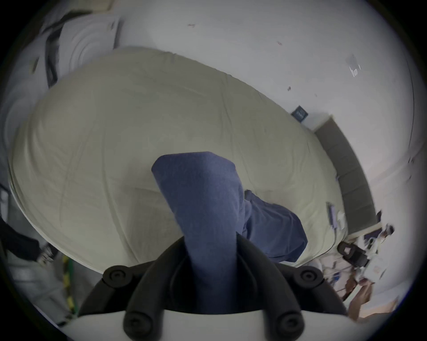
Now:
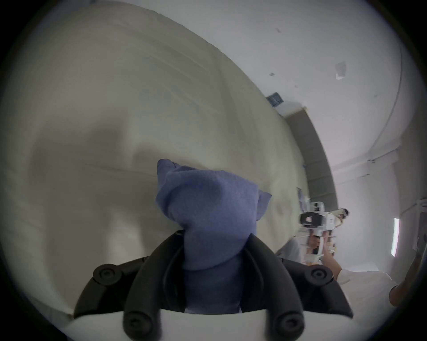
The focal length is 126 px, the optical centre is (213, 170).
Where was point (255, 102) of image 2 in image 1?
[260, 115]
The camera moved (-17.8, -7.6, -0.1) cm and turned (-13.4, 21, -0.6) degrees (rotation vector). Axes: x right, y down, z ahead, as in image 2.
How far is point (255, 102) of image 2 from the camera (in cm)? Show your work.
Match in image 1: (260, 115)
Lens distortion: too large to triangulate
Estimated depth ≈ 56.7 cm
